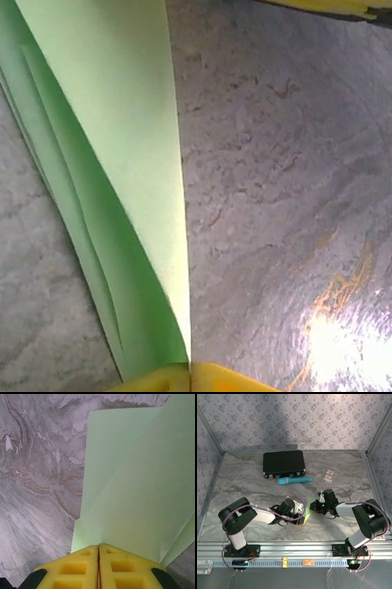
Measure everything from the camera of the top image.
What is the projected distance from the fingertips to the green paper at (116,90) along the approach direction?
I'd say 2.4 cm.
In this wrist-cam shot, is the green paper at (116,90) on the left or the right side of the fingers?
Confirmed: left.
